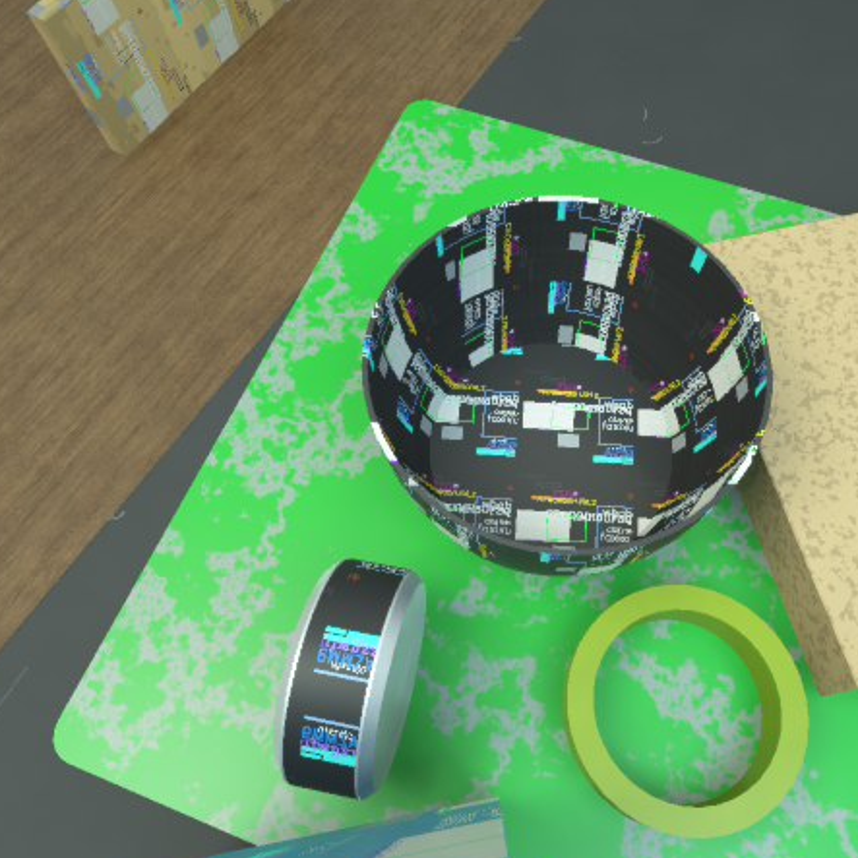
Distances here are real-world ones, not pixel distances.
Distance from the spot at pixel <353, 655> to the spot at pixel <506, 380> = 17.8 centimetres
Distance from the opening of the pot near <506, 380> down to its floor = 8.9 centimetres
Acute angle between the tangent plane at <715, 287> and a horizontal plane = 88 deg
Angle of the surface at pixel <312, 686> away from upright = 76 deg
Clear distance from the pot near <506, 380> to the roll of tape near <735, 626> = 1.3 centimetres
